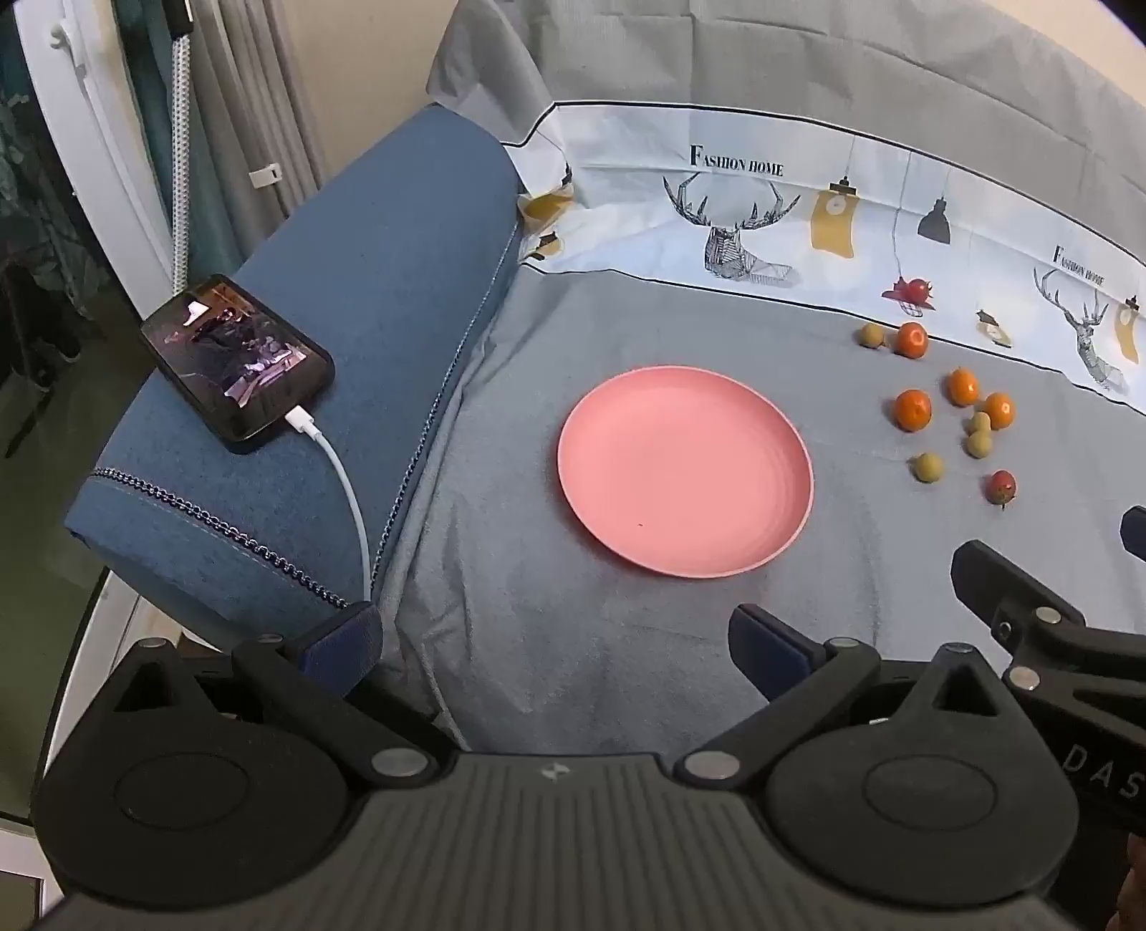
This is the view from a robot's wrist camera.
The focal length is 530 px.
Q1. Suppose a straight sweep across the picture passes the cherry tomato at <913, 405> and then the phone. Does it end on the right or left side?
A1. left

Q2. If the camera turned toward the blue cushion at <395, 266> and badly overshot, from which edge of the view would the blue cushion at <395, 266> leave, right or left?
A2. right

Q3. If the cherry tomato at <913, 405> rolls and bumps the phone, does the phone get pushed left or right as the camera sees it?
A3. left

